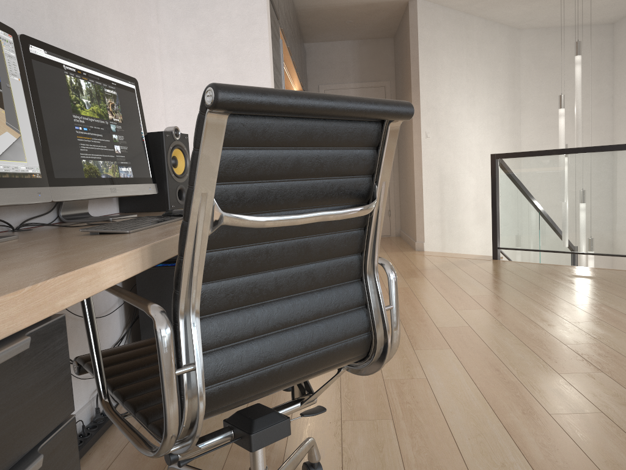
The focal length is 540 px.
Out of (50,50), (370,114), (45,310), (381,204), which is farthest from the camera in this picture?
(50,50)

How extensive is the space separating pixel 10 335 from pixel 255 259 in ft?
1.52

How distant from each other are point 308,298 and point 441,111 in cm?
546

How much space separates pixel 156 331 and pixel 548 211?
4.58m

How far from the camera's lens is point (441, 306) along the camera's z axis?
3.46 m

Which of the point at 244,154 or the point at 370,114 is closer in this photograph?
the point at 244,154

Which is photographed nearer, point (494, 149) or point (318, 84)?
point (494, 149)

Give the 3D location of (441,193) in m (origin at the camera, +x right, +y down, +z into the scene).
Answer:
(1.46, -0.47, 6.17)

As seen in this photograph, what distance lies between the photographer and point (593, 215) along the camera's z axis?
14.8ft

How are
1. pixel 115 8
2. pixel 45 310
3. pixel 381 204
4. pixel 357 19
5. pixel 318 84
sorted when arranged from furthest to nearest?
1. pixel 318 84
2. pixel 357 19
3. pixel 115 8
4. pixel 381 204
5. pixel 45 310

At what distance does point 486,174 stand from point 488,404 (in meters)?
5.26

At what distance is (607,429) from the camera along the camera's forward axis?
175cm

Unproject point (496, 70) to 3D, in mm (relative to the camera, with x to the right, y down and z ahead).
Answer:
(2333, -2084, 6885)

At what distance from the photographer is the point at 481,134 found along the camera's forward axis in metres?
6.70

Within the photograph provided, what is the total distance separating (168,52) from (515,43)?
5661mm

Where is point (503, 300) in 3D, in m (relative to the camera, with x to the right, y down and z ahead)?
(1.24, 0.43, 3.54)

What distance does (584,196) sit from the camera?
4.54m

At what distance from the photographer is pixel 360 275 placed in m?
1.18

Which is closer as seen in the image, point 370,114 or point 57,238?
point 370,114

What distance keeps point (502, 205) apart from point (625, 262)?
126 inches

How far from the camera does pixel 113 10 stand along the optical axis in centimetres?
235

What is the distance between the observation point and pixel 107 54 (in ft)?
7.43

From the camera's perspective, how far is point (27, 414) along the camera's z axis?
1.86 ft
